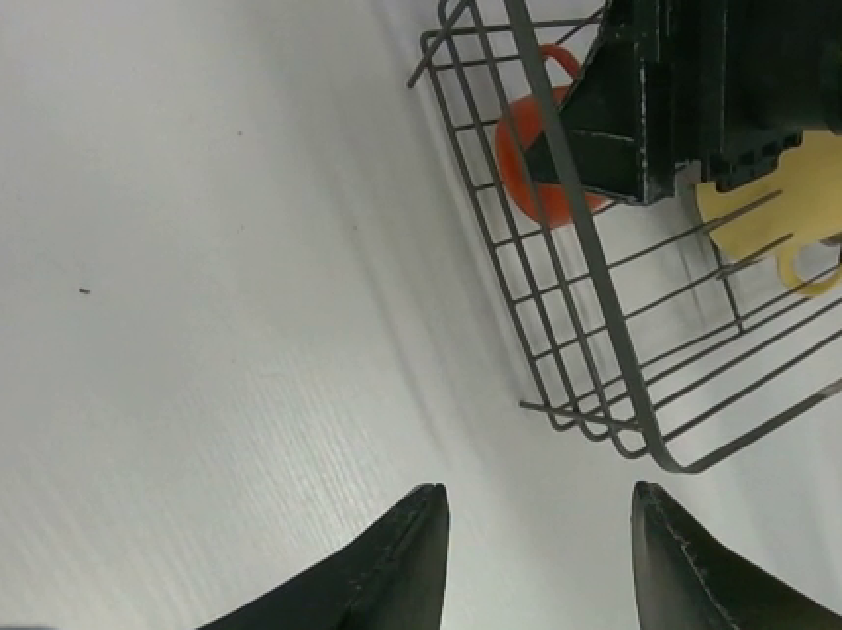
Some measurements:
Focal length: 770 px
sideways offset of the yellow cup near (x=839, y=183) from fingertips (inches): right 6.6
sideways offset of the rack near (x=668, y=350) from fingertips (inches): right 3.3
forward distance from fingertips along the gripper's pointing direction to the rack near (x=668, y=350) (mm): 262
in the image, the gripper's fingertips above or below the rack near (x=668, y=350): below
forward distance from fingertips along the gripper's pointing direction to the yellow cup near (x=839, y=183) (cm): 28.7
